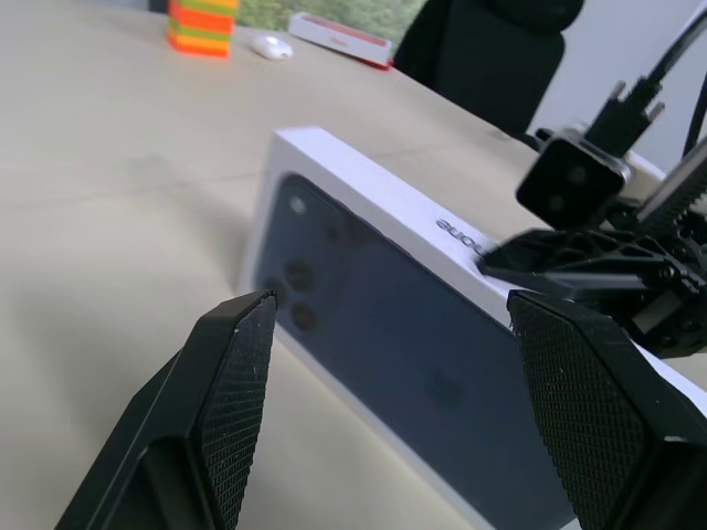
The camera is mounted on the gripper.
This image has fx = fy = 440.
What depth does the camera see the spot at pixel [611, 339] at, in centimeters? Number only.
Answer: 7.2
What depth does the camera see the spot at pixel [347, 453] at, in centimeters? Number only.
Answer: 17.4
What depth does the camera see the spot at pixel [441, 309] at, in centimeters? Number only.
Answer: 15.2
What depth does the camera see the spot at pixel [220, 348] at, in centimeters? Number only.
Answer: 7.1
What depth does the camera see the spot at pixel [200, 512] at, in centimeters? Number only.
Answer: 6.3
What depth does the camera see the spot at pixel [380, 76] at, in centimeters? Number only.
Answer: 70.9
